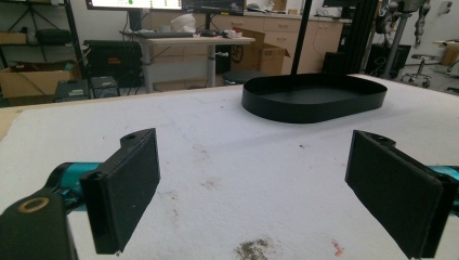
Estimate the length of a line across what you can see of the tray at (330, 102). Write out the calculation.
True size ≈ 24.8 cm
Opposite edges: (243, 98), (383, 98)
Apparent size = 383 - 243 = 140 px
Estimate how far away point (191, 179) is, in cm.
21.7
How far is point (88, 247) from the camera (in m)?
0.138
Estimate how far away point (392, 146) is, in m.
0.078
